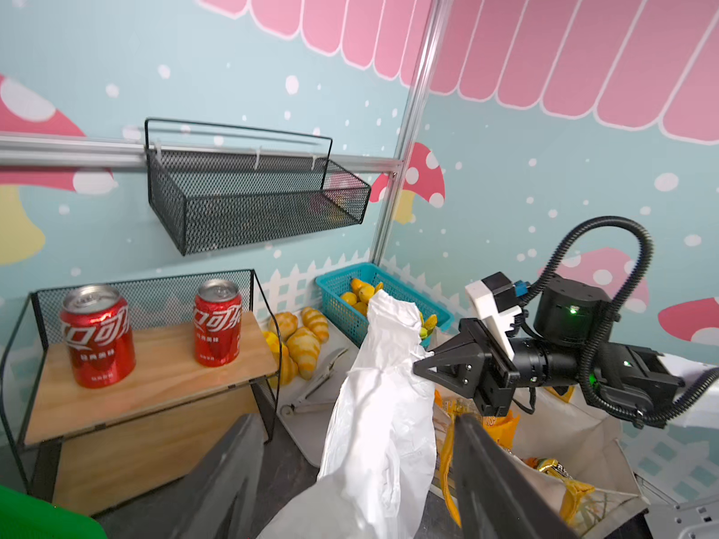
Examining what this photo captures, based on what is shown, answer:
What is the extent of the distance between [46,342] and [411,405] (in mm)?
514

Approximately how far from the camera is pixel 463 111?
2.561 ft

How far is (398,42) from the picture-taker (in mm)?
742

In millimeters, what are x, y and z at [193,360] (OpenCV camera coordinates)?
(-254, 128, 460)

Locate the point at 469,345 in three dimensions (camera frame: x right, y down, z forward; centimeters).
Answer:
(13.2, 8.5, 36.8)

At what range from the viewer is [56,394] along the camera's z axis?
0.370 metres

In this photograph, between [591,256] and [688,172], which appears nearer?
[688,172]

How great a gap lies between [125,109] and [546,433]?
84.4 centimetres

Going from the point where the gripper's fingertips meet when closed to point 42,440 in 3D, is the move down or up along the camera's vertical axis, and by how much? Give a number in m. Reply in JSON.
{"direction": "down", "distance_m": 0.127}

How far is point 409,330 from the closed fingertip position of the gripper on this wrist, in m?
0.217

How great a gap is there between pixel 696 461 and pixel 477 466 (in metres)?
0.891

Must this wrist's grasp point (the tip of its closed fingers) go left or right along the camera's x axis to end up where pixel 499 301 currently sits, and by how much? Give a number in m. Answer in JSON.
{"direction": "right", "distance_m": 0.152}

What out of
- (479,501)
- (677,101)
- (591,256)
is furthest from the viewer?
(591,256)

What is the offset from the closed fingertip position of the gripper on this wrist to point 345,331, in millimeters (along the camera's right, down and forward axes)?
(-38, 113, 760)

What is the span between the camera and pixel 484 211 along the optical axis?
0.794 m

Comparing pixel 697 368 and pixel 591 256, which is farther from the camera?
pixel 591 256

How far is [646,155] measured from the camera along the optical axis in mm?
573

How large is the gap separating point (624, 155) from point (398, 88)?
53.1 centimetres

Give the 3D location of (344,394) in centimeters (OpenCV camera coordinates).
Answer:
(-1.4, 11.0, 28.8)

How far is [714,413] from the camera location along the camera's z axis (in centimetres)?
32.6

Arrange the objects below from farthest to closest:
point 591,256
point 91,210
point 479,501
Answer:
1. point 591,256
2. point 91,210
3. point 479,501

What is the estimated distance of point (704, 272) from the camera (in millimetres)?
555

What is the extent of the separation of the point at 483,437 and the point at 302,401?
571 millimetres

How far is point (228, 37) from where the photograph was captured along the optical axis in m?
0.487

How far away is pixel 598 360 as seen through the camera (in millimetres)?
347

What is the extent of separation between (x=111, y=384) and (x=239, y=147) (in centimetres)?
40.6

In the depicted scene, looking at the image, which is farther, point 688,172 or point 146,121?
point 688,172
